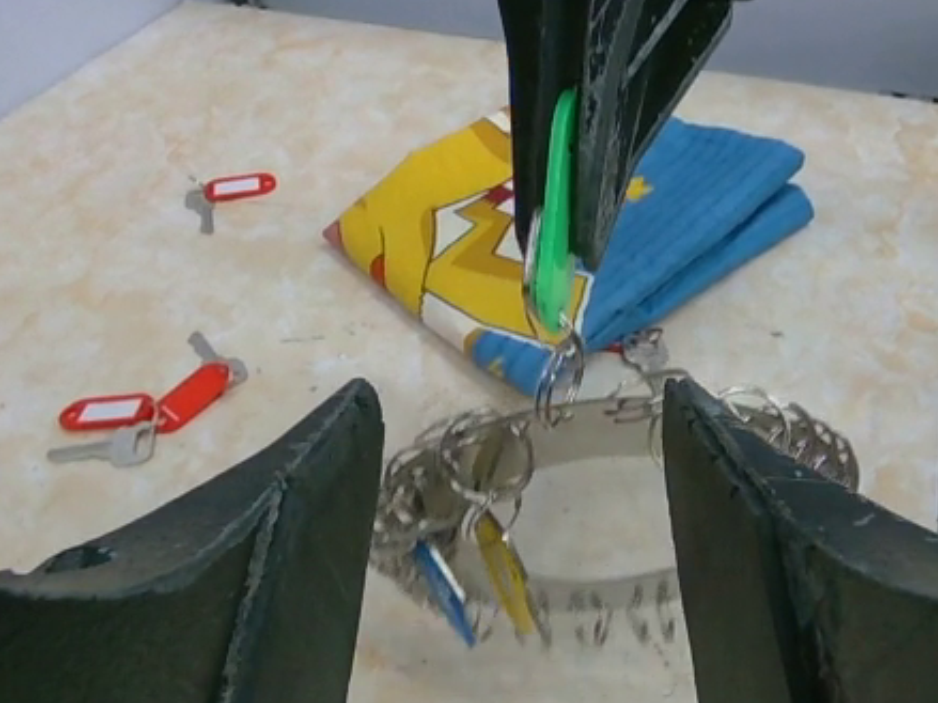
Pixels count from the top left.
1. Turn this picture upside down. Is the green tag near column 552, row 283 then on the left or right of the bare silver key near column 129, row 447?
left
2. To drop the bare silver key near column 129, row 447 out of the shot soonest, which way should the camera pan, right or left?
right
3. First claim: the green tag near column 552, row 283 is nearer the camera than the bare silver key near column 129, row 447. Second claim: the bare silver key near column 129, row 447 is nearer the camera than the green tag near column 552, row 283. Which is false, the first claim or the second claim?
the second claim
